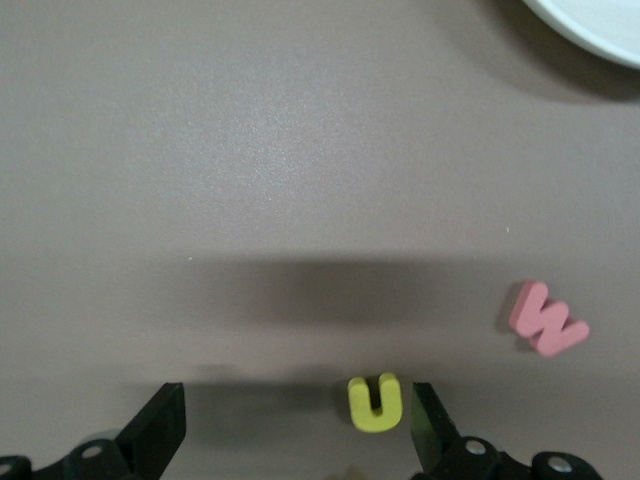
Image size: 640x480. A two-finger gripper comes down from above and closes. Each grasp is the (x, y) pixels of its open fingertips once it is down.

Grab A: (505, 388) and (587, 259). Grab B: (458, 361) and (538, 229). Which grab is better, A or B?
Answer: A

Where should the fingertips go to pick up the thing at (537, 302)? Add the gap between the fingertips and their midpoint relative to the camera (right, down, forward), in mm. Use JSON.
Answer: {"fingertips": [[507, 357], [574, 284]], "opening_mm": 46, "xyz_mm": [101, 36, 179]}

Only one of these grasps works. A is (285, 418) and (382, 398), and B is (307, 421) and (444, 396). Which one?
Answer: B

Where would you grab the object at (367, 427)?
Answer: [[325, 409], [422, 393]]

